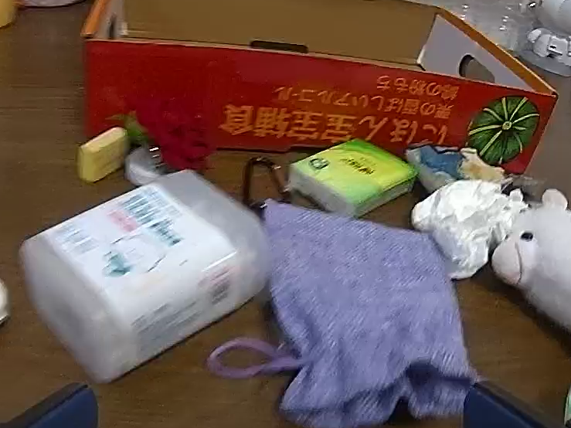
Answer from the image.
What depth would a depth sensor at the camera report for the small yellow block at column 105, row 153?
31.5 cm

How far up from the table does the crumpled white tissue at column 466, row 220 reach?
3.9 cm

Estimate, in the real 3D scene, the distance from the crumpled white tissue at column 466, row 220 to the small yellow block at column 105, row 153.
20.4 cm

